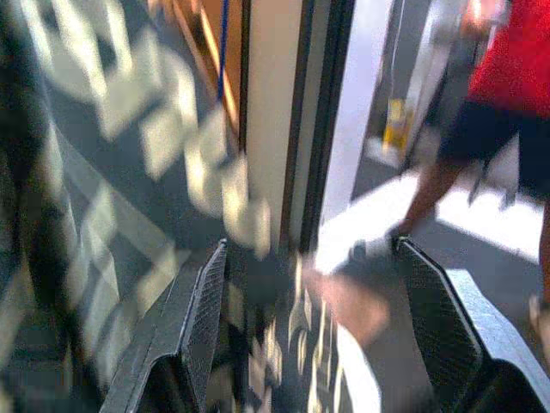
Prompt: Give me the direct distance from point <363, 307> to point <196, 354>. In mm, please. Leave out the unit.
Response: 1028

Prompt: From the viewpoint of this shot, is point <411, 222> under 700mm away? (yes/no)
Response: no

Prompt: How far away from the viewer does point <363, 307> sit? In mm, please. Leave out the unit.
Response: 1025

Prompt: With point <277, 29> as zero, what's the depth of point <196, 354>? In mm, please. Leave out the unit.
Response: -886

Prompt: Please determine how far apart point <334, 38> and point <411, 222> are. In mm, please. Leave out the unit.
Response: 656

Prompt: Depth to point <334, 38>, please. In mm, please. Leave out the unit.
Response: 933

